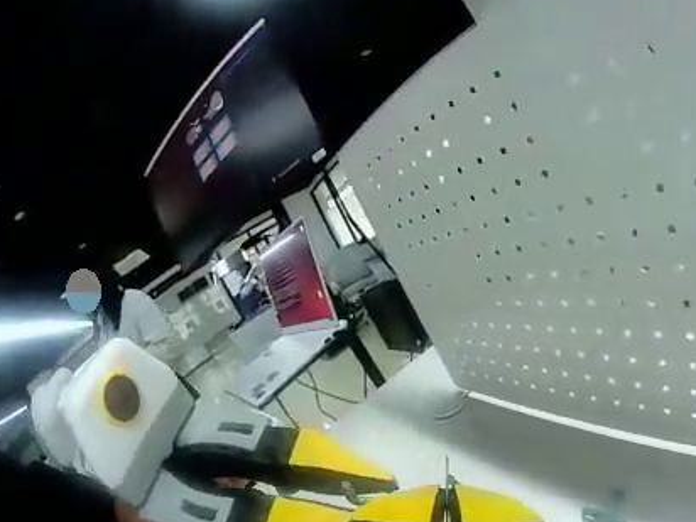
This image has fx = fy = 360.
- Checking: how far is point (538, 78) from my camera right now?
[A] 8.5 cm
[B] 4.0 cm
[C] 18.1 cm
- C
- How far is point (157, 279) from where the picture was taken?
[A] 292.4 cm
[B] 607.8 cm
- B
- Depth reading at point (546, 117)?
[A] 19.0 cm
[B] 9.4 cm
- A
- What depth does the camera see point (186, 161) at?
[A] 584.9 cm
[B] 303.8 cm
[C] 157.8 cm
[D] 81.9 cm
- D
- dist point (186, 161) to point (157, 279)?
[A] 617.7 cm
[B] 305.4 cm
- A
